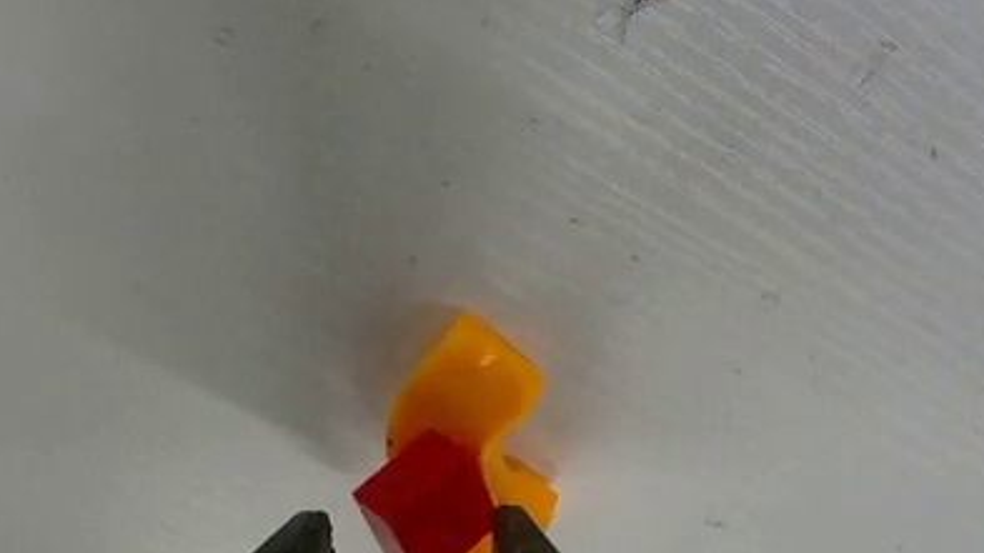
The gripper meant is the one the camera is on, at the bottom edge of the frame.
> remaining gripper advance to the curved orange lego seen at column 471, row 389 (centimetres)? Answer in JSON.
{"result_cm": 1.4}
